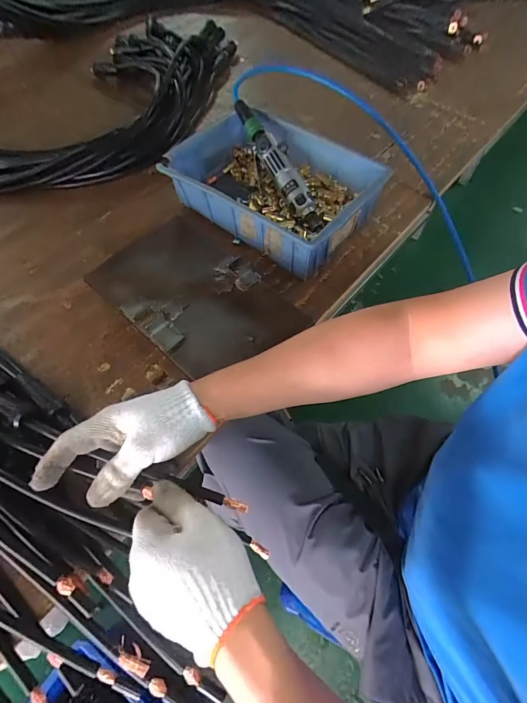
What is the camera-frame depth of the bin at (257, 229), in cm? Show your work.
Edge pixels: (196, 133), (353, 232)
True size parallel to the image plane ≈ 29.7 cm
Size in the image = √((353 - 196)² + (232 - 133)²) = 186 px
Focal length ≈ 350 px
Distance from the camera = focal length · true size / size in the image = 350 · 29.7 / 186 = 55.9 cm
